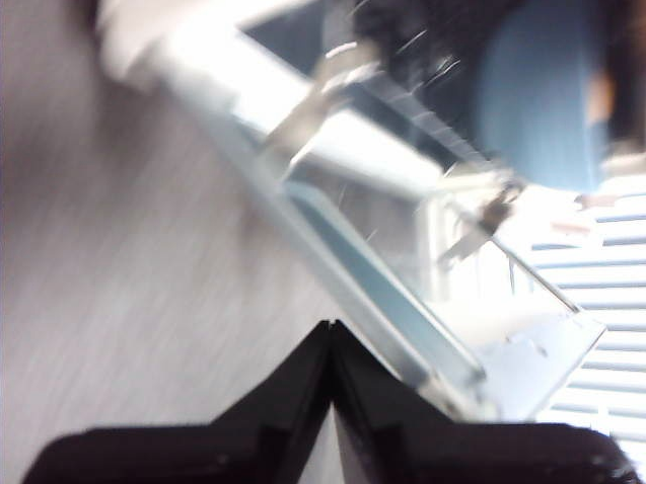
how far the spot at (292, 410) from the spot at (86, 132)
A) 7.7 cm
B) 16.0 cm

B)

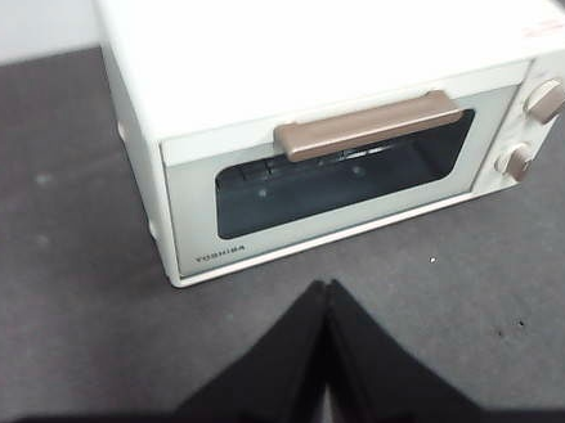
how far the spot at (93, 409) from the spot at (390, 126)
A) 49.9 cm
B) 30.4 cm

B)

